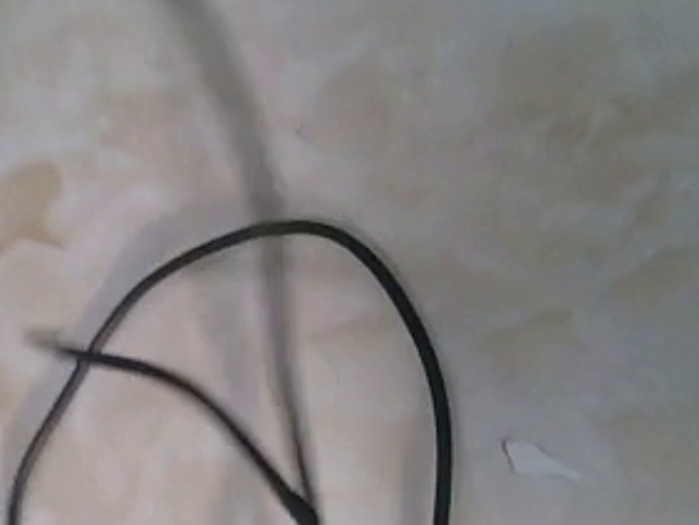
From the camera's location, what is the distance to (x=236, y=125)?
24.7cm

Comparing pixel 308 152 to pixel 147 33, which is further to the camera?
pixel 147 33

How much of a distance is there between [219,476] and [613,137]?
11.4 cm

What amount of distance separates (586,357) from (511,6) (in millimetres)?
78

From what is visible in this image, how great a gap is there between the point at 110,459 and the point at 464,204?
0.355 feet

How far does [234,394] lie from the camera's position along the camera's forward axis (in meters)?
0.23

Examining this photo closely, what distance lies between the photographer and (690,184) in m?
0.20

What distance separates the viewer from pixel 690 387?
0.636 feet

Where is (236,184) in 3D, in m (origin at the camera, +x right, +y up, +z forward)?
(-0.028, 0.019, 0.243)

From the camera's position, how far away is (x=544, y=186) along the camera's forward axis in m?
0.21

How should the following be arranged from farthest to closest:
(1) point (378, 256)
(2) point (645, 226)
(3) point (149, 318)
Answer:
(3) point (149, 318), (1) point (378, 256), (2) point (645, 226)

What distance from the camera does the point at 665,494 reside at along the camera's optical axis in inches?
7.52

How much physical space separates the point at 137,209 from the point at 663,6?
0.13m

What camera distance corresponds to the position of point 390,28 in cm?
23.5

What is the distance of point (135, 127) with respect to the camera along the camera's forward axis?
261 mm

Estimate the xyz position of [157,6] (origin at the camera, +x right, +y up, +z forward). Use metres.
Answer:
(-0.052, 0.070, 0.265)

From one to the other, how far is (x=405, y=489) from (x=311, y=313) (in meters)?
0.05

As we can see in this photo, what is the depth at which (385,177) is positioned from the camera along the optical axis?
0.23 m

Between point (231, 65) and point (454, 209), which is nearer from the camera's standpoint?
point (454, 209)

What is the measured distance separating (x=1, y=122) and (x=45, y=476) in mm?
107

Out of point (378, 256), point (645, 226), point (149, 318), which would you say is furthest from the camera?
point (149, 318)

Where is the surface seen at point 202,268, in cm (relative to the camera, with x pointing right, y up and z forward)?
(-3.7, -0.2, 24.3)

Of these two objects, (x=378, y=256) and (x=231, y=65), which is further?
(x=231, y=65)
